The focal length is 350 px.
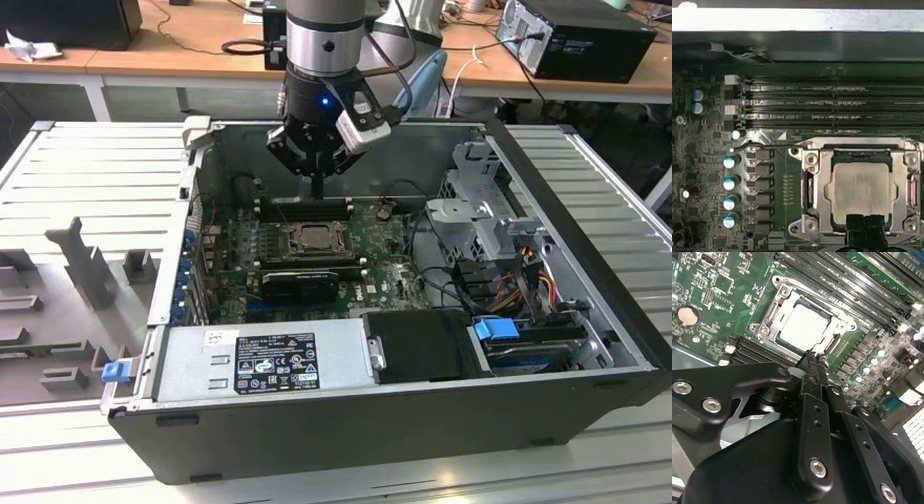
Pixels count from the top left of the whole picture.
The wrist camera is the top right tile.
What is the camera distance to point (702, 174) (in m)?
0.261

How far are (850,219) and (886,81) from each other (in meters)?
0.116

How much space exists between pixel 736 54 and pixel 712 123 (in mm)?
57

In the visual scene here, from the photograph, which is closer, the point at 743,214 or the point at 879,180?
the point at 879,180

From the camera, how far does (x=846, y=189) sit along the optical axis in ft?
0.791

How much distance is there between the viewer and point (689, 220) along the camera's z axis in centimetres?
26.4

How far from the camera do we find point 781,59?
9.67 inches

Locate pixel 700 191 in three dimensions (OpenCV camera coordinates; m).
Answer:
(-0.068, 0.046, 0.262)

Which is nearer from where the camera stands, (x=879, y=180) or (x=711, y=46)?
(x=711, y=46)

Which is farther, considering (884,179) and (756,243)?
(756,243)

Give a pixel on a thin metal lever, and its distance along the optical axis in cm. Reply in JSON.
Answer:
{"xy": [780, 145], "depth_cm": 25.1}

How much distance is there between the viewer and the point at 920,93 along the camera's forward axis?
0.234 meters

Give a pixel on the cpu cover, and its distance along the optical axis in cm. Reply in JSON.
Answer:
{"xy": [912, 163], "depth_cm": 23.5}

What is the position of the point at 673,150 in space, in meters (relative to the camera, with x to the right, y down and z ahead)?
(-0.088, 0.017, 0.263)

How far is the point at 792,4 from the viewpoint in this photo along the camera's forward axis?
9.7 cm

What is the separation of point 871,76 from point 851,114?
30 mm

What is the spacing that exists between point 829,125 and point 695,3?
6.21 inches

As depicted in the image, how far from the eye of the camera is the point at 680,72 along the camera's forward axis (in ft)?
0.847

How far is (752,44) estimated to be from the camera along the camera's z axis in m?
0.211
